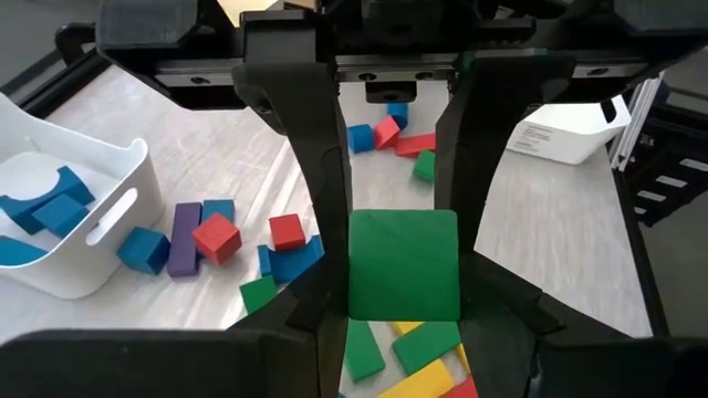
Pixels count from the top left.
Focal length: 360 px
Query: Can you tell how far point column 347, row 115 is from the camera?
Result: 19.9 inches
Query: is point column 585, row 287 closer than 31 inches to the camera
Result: Yes
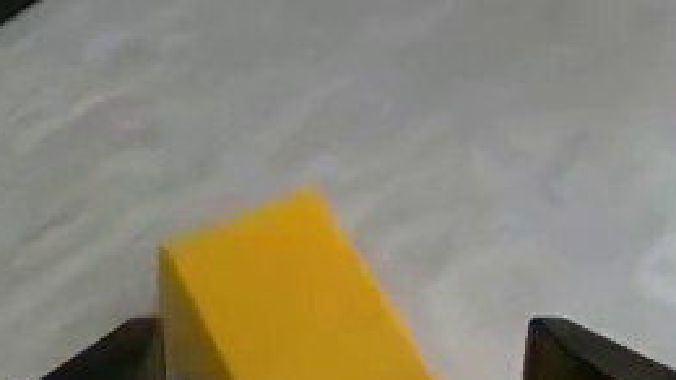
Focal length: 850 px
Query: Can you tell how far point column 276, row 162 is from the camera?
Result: 7.2 inches
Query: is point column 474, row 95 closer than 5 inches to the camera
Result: No
